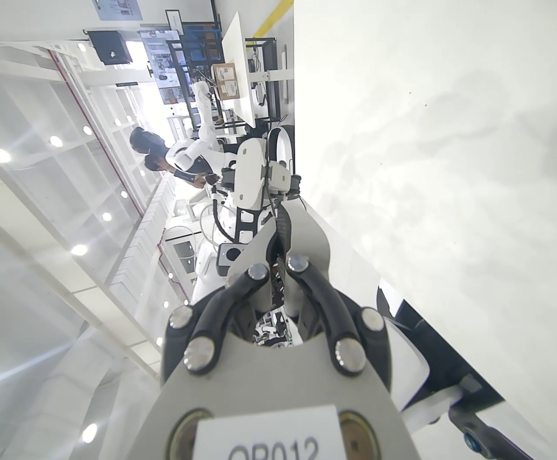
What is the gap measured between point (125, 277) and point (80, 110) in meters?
3.401

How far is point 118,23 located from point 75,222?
3.494 metres

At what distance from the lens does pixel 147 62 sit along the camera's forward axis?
12.308 ft

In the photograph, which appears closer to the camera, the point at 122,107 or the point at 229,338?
the point at 229,338

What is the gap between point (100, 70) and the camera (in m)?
3.610

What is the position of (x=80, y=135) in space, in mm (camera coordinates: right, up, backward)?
(-4101, 1570, -3763)

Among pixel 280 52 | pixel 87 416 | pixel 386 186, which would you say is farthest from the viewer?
pixel 87 416

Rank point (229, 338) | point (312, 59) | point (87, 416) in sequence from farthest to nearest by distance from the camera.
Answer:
point (87, 416)
point (312, 59)
point (229, 338)

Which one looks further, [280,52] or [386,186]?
[280,52]

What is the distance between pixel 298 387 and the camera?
2.05 inches

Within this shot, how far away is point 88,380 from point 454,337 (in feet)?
16.904

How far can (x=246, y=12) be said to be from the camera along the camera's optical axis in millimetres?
2521

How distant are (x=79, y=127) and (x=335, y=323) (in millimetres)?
5837

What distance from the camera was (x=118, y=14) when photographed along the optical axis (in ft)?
10.666

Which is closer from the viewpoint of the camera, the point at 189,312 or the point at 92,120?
the point at 189,312

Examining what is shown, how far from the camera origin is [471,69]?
17.0 cm

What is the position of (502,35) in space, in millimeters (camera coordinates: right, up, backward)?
(162, 138, -147)

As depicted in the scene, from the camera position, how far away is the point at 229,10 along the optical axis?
3.106 m

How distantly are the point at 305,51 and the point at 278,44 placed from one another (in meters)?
2.156

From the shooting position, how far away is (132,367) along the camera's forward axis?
3827 millimetres

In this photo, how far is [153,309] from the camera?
433.4 cm

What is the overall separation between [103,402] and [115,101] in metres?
5.871

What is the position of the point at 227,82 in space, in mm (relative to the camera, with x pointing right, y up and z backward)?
(-503, 1056, -1528)
